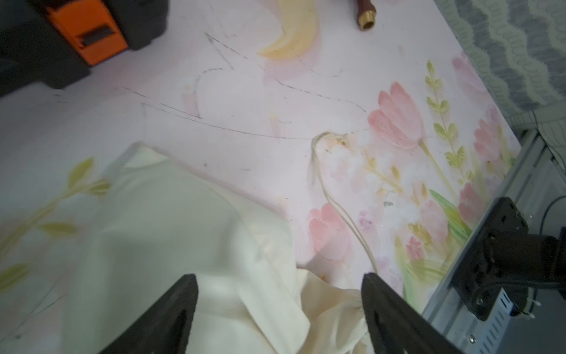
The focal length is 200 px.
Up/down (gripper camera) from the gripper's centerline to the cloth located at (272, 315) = Down
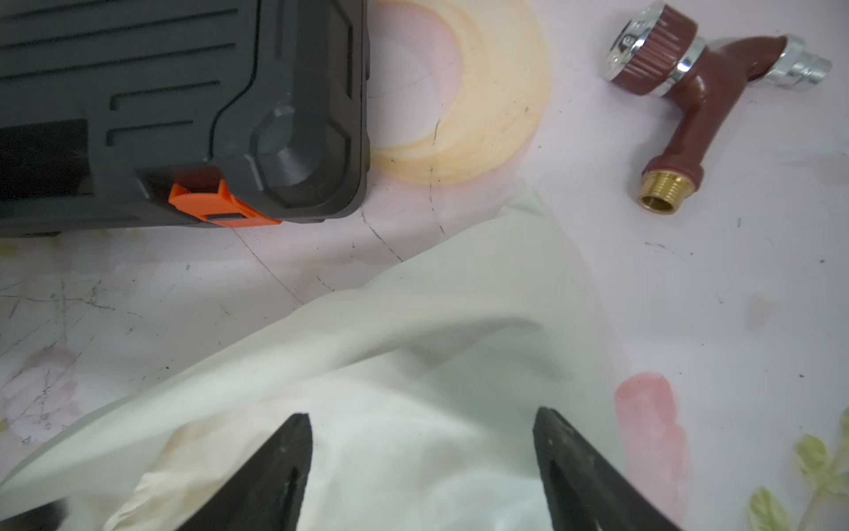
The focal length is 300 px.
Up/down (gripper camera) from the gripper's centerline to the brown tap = Up
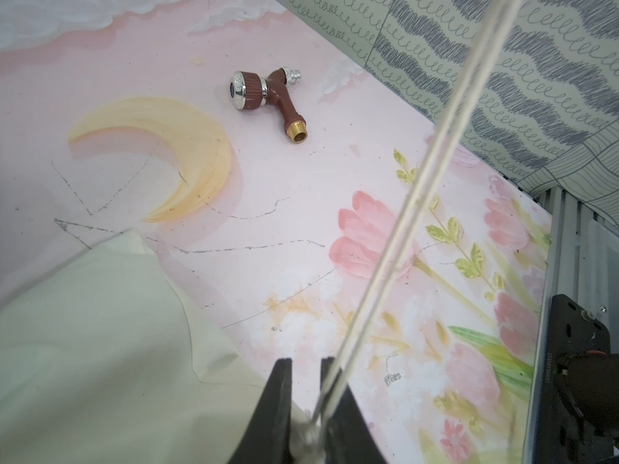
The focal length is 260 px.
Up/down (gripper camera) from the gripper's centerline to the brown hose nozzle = Up
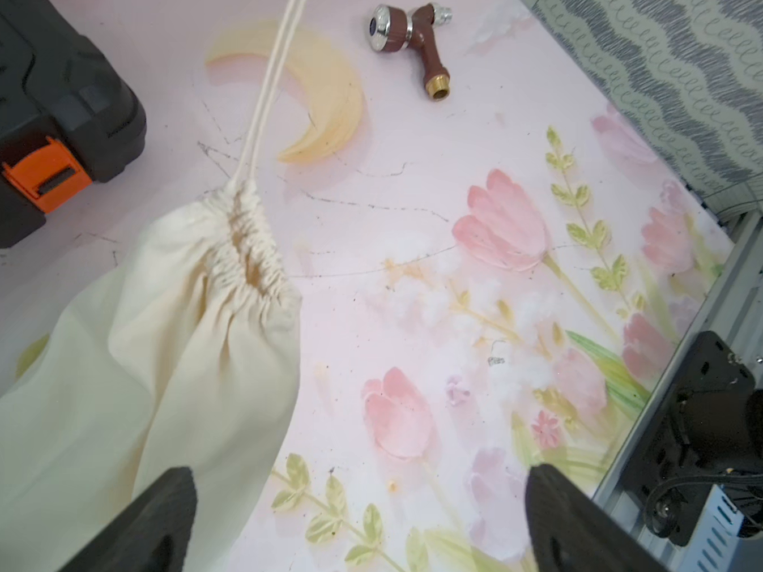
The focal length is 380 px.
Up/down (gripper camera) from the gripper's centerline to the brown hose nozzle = Up
